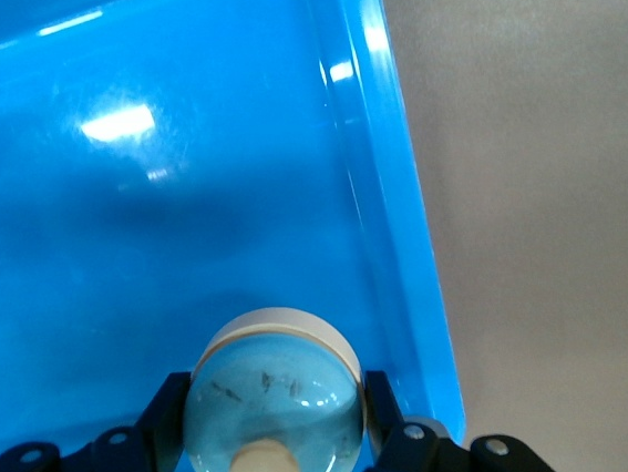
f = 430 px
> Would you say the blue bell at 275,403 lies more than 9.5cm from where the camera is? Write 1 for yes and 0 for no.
1
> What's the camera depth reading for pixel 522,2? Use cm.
17.1cm
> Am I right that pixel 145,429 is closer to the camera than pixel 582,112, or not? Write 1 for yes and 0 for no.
1
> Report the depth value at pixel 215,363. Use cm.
13.3cm
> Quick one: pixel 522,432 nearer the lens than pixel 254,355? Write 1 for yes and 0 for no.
0
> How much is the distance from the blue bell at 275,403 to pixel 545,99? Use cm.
16.3cm
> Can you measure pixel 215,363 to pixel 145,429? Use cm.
2.6cm
